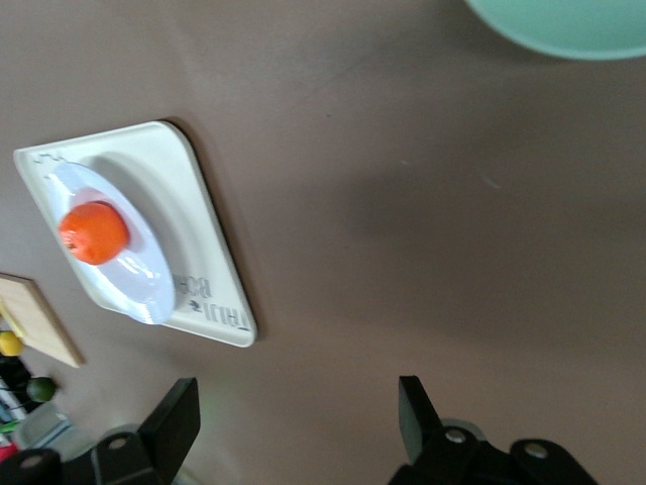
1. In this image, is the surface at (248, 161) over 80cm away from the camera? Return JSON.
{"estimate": false}
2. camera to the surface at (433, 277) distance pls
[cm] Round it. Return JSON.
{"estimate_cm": 29}
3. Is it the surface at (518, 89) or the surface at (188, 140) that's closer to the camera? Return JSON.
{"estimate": "surface at (518, 89)"}
